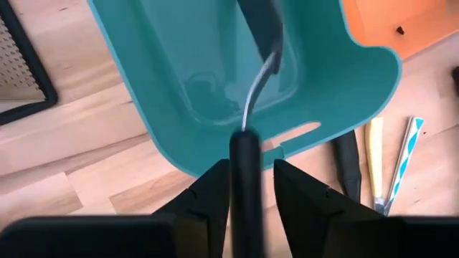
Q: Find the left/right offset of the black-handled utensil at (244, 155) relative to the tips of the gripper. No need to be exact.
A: left by 4 mm
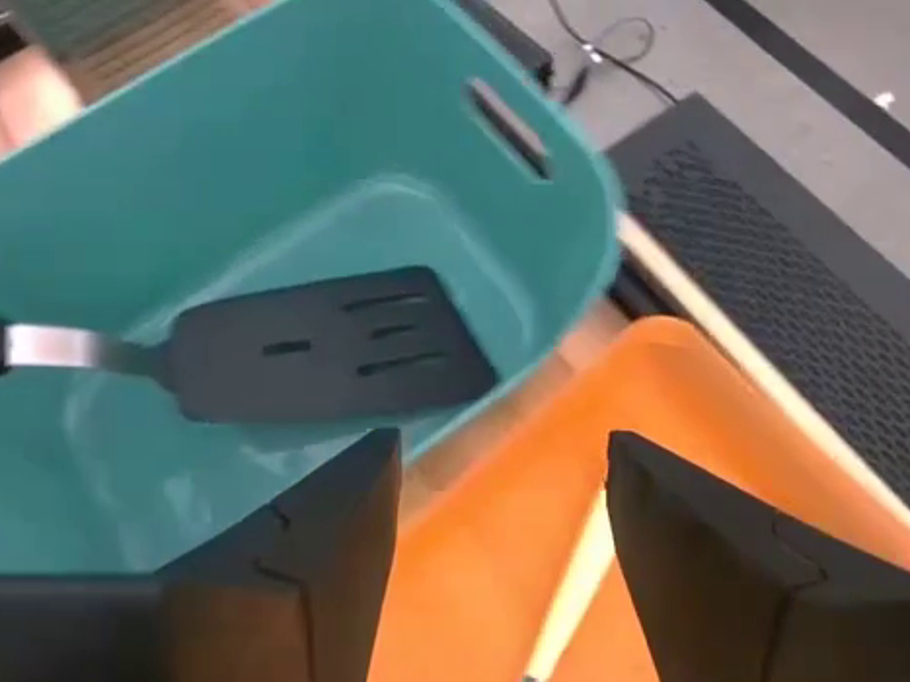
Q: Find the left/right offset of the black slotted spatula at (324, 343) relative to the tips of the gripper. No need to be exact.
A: left by 74 mm
